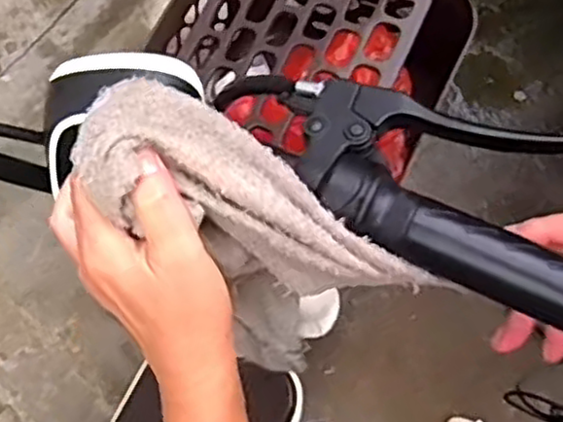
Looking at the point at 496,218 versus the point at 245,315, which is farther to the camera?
the point at 496,218

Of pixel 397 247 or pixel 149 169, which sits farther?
pixel 397 247

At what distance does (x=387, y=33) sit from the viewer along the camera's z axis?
83.1 centimetres

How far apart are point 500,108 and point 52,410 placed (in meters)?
1.163

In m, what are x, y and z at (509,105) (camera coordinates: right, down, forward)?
(0.508, -0.242, 1.683)

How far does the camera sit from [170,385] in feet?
1.179

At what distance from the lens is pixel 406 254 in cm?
37.2

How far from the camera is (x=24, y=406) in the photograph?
4.393 ft

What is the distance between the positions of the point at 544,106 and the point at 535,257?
1.436m

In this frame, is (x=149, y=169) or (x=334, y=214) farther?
(x=334, y=214)

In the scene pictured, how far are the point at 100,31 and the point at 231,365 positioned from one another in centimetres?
147.5

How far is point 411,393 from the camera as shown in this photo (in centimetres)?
140.7

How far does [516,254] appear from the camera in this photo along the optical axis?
1.171ft

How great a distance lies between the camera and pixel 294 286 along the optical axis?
399mm

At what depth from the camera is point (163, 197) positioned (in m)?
0.331

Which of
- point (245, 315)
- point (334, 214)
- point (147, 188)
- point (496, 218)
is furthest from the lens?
point (496, 218)

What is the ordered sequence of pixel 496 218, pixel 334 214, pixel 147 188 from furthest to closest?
pixel 496 218 > pixel 334 214 > pixel 147 188

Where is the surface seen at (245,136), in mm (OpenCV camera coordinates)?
(-20, -40, 383)

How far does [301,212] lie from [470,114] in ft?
4.449

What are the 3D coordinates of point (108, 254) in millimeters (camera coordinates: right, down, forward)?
(-86, 21, 344)

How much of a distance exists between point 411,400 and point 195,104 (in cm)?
114.1

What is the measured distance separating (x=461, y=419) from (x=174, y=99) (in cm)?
116.0

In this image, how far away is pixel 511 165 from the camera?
1.588 metres
